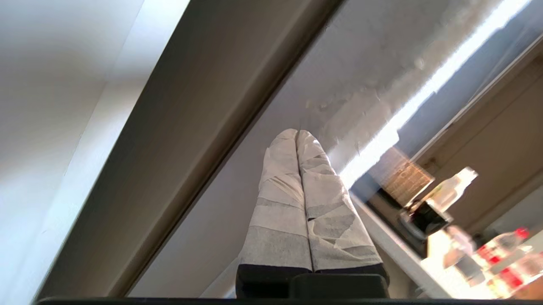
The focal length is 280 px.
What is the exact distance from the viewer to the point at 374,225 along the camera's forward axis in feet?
2.35

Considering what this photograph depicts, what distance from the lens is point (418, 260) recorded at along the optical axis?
2.316ft

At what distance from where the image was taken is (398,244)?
708 millimetres

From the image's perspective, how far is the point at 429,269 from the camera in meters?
0.71
